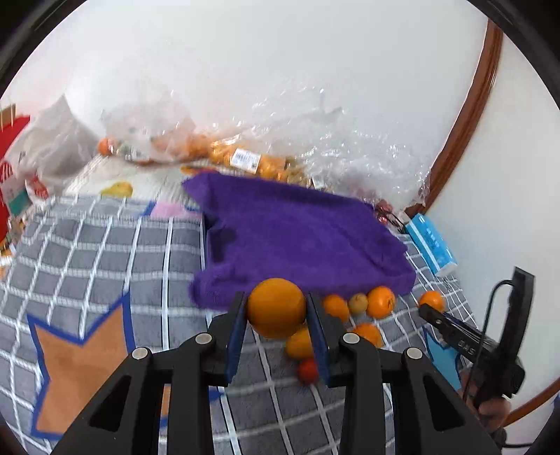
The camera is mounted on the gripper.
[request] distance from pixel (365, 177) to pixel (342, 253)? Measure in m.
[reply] 0.21
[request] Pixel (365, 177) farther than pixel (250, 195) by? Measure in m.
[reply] 0.09
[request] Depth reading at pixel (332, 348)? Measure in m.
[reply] 0.07
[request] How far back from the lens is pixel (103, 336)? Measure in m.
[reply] 0.13
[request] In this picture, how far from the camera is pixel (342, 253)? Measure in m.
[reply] 0.33
